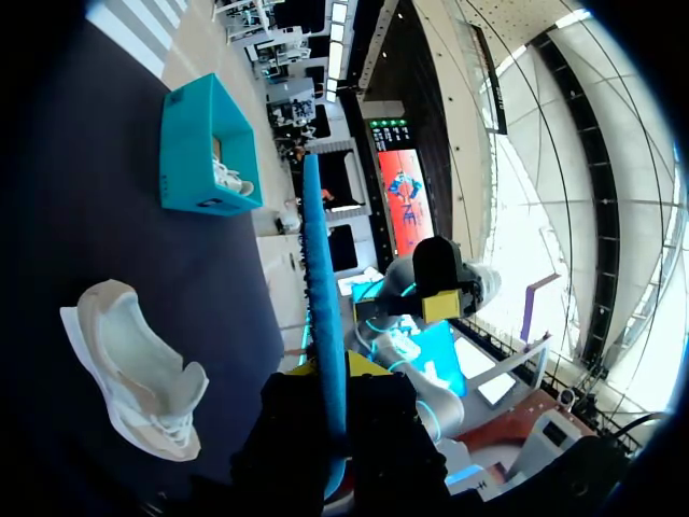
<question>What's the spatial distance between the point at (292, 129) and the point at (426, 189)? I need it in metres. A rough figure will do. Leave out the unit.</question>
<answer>4.9</answer>
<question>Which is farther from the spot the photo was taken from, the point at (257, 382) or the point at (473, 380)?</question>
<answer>point at (473, 380)</answer>
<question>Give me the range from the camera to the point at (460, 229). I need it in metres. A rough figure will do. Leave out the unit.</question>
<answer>5.9</answer>
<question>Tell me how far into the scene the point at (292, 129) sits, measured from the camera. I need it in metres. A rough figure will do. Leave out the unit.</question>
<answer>6.4</answer>
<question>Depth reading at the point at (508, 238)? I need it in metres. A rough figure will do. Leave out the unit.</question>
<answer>4.5</answer>
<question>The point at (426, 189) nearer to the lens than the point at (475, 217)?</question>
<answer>no</answer>
